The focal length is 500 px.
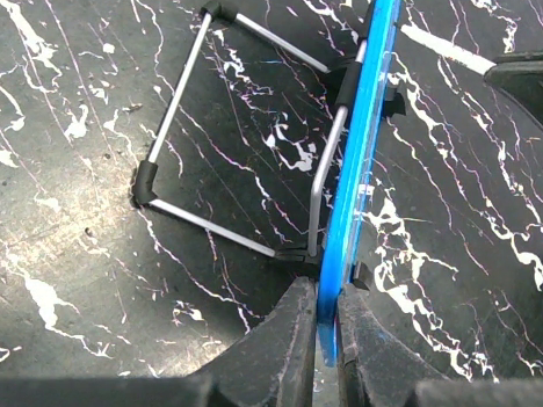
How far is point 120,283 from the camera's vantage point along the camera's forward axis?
0.988 ft

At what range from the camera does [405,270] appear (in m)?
0.39

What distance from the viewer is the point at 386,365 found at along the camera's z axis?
0.262 ft

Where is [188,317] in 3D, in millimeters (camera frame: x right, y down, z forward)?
(-50, 70, 314)

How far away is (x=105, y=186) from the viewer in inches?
12.14

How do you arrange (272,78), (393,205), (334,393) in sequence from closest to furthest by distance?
(334,393), (272,78), (393,205)

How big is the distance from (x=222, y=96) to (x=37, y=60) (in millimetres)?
110

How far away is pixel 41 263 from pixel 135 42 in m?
0.15

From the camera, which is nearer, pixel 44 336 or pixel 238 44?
pixel 44 336

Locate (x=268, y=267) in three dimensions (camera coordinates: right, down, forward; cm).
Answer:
(-0.1, 4.4, 34.4)

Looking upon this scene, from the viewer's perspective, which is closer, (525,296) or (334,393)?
(334,393)

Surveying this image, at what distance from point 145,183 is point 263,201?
80 millimetres

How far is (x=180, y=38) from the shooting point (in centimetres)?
34.6

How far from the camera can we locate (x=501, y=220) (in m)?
0.46

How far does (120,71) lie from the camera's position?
325 mm

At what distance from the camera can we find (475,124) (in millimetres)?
462

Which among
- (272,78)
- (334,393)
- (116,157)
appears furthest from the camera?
(272,78)

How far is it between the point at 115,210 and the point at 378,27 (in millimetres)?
205

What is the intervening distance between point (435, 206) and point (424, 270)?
5.8cm

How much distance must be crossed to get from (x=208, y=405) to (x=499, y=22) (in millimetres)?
569

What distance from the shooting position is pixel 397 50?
0.43 metres

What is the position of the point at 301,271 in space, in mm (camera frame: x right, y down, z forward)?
(21, 47, 344)

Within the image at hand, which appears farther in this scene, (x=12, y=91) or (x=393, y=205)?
(x=393, y=205)
